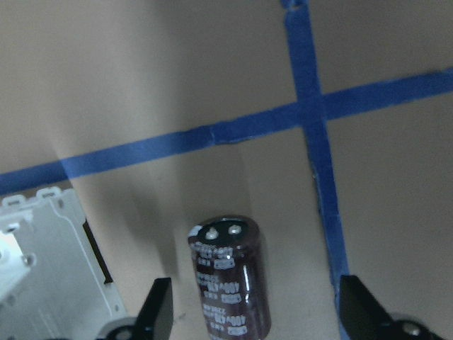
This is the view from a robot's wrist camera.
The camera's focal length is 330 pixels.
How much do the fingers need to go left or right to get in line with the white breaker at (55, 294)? left 7.8cm
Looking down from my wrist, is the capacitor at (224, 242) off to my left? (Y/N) Y
